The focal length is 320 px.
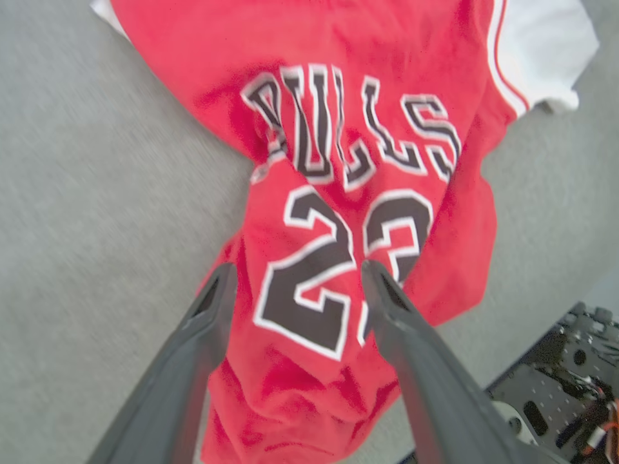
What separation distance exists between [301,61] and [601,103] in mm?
271

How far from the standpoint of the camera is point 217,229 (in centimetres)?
18.6

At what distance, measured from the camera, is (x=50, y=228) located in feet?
0.558

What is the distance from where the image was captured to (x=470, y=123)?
0.632ft

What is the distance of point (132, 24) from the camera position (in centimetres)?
16.0

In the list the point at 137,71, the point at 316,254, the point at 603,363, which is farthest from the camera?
the point at 603,363

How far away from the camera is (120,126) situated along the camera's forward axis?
18.0cm

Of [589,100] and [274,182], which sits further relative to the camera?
[589,100]

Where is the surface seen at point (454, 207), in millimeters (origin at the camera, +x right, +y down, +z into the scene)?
(89, -15, 195)

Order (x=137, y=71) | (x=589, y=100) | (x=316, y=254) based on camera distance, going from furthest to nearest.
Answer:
(x=589, y=100), (x=137, y=71), (x=316, y=254)

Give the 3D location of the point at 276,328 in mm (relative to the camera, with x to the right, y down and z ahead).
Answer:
(-15, 43, 141)

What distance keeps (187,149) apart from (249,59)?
0.211 feet

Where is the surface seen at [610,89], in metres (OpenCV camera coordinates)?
(0.259, -0.123, 0.260)

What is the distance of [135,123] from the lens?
18.1cm

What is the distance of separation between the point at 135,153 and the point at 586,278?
1.134ft

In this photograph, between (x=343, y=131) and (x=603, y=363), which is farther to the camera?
(x=603, y=363)

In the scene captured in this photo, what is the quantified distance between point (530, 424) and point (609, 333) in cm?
18.7

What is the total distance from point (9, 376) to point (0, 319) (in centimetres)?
3.2

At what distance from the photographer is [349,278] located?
0.478 feet

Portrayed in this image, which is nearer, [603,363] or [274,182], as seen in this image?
[274,182]

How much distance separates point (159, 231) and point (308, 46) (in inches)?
5.12

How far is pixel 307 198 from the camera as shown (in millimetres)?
154

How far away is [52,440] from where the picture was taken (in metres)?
0.169
